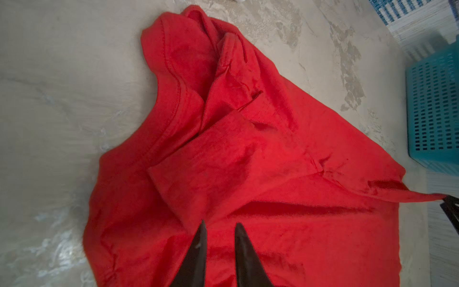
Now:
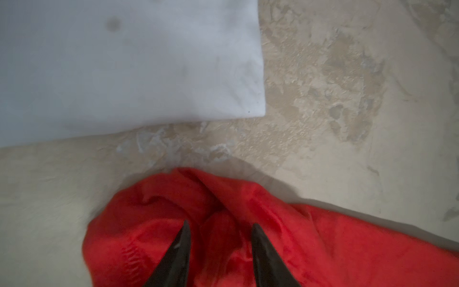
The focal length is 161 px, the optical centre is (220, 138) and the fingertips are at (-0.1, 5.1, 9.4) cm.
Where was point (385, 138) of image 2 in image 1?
[305, 50]
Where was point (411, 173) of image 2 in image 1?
[320, 75]
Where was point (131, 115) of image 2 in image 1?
out of view
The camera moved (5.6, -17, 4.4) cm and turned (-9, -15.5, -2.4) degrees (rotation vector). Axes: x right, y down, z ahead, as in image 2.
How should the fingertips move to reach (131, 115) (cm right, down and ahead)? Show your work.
In image 1: out of view, so can't triangulate
Depth ≈ 8.7 cm
Right of the camera = (x - centre x) × depth / focal length = (131 - 220) × 8.7 / 161 = -4.8 cm
Down from the camera = (y - centre y) × depth / focal length = (115 - 138) × 8.7 / 161 = -1.2 cm
From the fingertips = (right, down, depth) - fingertips = (-4.8, -1.2, 8.7) - (-0.1, 5.1, 9.4) = (-4.7, -6.3, -0.7) cm
Between the fingers? no
